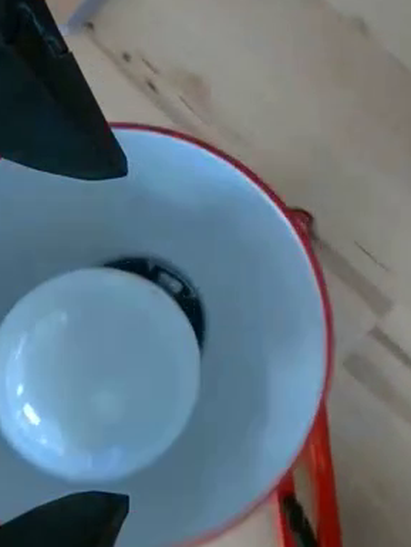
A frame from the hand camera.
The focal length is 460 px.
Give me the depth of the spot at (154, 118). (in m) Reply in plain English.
Roughly 0.255 meters from the viewpoint.
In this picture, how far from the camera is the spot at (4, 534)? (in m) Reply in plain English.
0.086 meters or so.
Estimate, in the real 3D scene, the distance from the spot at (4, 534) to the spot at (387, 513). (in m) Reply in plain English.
They're about 0.231 meters apart.
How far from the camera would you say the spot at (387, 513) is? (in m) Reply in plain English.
The depth is 0.251 meters.
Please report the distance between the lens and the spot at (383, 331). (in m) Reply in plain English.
It's about 0.246 meters away.
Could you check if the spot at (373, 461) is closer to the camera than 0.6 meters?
Yes
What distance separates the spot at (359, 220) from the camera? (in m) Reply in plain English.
Estimated at 0.245 meters.
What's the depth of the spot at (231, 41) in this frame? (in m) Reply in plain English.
0.248 meters, roughly.
